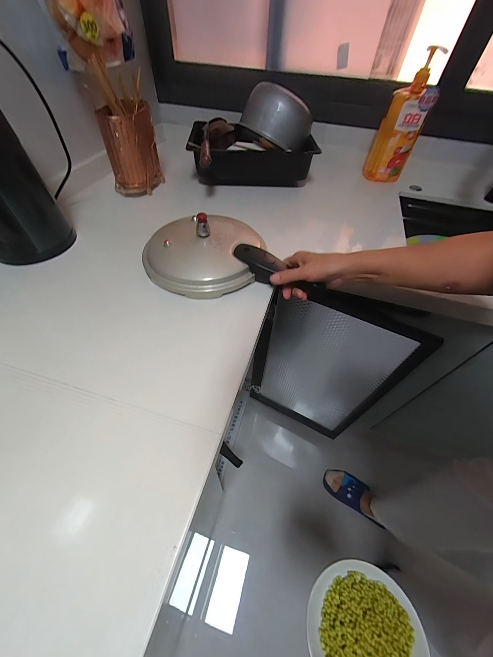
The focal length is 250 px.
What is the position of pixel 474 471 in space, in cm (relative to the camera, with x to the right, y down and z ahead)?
(47.1, 29.4, 52.3)

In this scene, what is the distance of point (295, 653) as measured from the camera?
2.508 ft

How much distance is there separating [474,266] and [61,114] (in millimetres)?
916

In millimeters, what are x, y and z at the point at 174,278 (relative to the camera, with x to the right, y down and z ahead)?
(-126, -88, 446)

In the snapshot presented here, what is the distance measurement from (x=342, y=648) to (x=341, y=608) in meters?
0.04

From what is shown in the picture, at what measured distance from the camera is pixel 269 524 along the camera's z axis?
93.0 centimetres

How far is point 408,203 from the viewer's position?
80.8 centimetres

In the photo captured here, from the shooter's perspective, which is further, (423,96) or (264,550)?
(264,550)

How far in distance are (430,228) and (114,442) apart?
1104mm

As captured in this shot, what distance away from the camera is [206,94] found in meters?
0.86

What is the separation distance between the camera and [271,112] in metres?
0.67

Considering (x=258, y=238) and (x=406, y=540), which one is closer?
(x=258, y=238)

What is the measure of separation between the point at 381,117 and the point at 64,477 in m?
1.25

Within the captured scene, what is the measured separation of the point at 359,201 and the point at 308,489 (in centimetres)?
111.0

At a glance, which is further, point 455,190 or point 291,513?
point 291,513

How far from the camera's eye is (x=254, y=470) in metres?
1.03

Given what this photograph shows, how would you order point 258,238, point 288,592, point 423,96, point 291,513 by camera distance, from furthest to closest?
point 291,513
point 288,592
point 423,96
point 258,238

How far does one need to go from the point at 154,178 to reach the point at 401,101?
72.3 centimetres

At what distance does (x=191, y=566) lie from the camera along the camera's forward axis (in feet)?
2.62

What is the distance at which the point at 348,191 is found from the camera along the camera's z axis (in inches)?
33.04

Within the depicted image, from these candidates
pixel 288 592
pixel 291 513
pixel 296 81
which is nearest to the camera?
pixel 296 81

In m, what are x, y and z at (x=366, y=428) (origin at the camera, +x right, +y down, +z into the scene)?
(0.508, 0.428, 1.078)

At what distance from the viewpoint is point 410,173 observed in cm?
80.5
